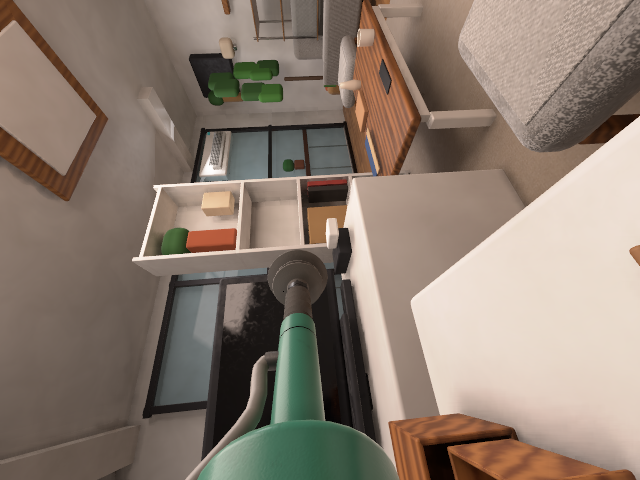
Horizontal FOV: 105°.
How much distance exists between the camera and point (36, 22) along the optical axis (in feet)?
6.371

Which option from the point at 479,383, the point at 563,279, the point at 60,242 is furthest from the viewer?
the point at 60,242

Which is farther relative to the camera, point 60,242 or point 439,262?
point 60,242

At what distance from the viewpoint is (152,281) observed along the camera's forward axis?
3146 millimetres

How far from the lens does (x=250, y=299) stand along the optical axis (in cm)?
124.3

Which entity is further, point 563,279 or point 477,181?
point 477,181

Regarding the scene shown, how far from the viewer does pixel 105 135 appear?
8.379ft

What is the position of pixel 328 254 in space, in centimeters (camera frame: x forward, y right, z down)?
(190.0, 6.5, 11.1)

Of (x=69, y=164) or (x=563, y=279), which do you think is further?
(x=69, y=164)

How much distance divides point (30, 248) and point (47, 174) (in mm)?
559

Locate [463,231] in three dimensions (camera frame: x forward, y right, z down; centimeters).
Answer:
(99.0, 57.2, -3.4)

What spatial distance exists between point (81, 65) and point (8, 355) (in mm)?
2497

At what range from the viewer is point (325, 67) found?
10.375ft

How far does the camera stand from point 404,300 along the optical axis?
853 millimetres

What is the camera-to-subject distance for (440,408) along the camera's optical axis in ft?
1.536

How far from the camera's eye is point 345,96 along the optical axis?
2.708m

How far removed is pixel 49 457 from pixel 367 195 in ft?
8.835

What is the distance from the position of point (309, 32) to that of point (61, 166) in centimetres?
319.1

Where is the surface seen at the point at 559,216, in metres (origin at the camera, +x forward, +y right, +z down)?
(0.224, 0.216, -0.021)

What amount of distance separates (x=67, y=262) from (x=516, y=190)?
3.127 m

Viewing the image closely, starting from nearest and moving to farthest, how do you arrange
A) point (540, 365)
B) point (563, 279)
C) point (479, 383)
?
point (563, 279), point (540, 365), point (479, 383)

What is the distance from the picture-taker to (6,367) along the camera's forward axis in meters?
1.593

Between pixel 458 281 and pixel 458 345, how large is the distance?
0.105 m
